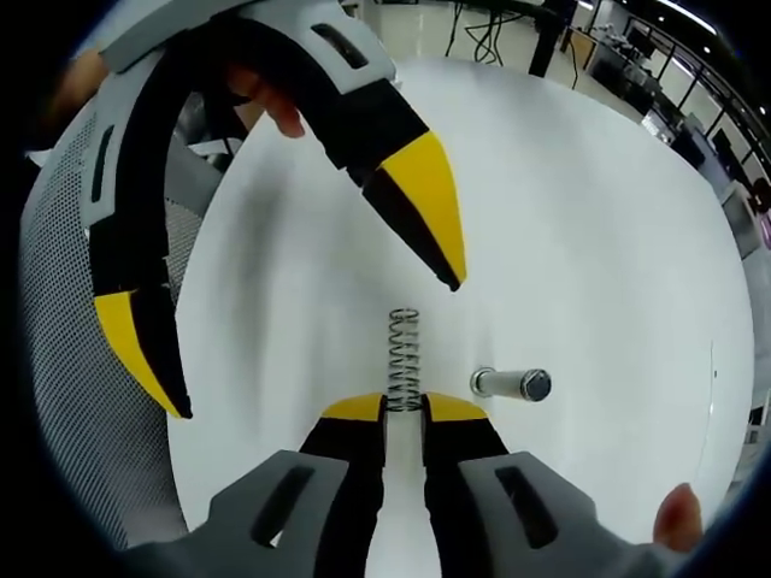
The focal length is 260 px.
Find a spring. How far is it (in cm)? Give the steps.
Position in the image: (404, 348)
Endpoints: (403, 308), (403, 411)
Size in the image = 411 - 308 = 103 px
Physical size ≈ 5.3 cm
Depth = focal length · physical size / size in the image = 260 · 5.3 / 103 = 13.4 cm
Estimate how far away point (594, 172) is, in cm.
18.4
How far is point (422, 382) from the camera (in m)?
0.12
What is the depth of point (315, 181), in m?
0.17
